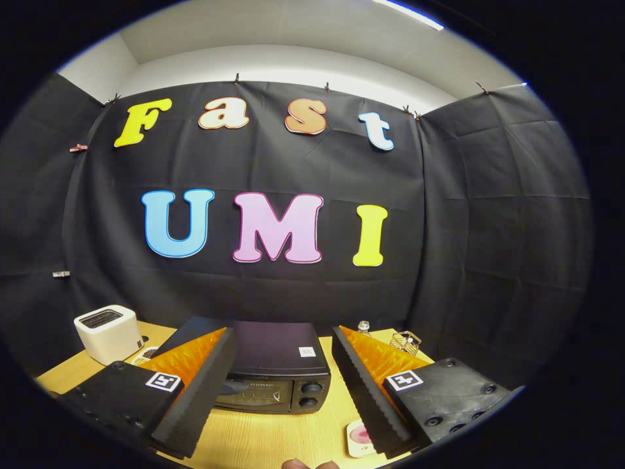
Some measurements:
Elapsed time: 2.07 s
Input: What's the z-distance of the black toaster oven at x=277, y=370 from the camera? No need to be exact.
Output: About 276 mm.
Input: Camera-to-point x=273, y=192 range? No need to be exact.
Output: About 851 mm.
Input: Let me know the depth of point x=369, y=377. No need to be exact.
Output: About 75 mm.
Input: Say how much deeper point x=405, y=253 sits than point x=176, y=258. No need to be exact.
Output: About 288 mm.
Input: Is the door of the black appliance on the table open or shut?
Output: The door of the black appliance is shut.
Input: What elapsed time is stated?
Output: The stated elapsed time is 2.07 s.
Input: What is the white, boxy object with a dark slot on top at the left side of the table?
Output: A white toaster
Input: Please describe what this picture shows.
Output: The picture shows a wide-angle view past two gripper jaws of a wooden table holding a black oven-like appliance, a white appliance and a few small items, in front of a black curtain bearing colourful letters that spell "Fast UMI".
